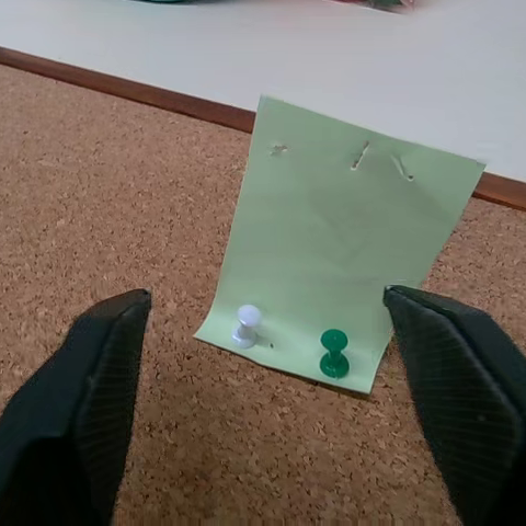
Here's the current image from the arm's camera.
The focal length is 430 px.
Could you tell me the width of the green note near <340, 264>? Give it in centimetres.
5.2 centimetres
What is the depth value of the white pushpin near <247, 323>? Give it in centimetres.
11.7 centimetres
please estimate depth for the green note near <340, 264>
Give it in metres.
0.114 metres
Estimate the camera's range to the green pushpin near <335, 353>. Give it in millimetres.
113 millimetres
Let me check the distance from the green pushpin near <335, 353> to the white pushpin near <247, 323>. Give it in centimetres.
2.5 centimetres
